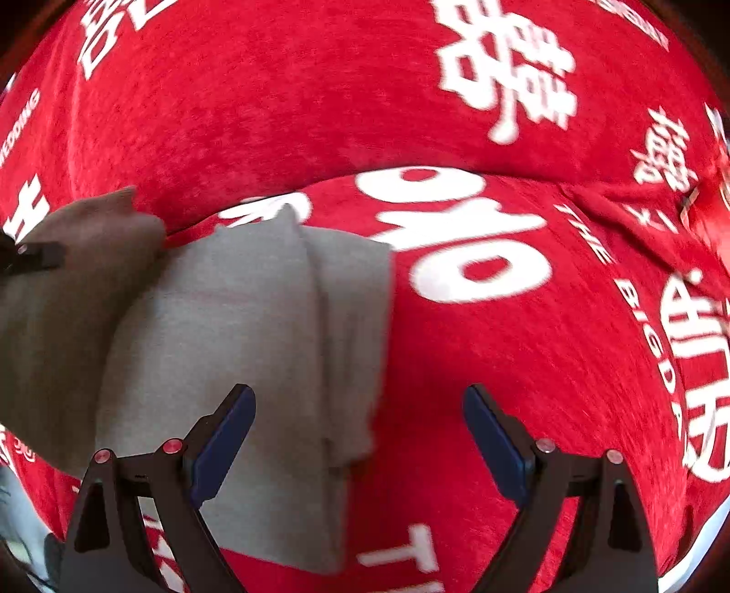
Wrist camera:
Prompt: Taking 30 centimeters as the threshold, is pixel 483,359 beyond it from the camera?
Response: no

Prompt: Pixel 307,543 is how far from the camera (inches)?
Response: Pixel 307,543 sits about 4.3 inches away.

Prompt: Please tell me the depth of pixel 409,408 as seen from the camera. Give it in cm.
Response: 15.2 centimeters, roughly.

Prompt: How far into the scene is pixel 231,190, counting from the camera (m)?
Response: 0.279 meters.

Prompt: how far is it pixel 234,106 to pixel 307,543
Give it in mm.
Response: Looks like 344 millimeters.

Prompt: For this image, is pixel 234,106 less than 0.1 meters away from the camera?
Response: no

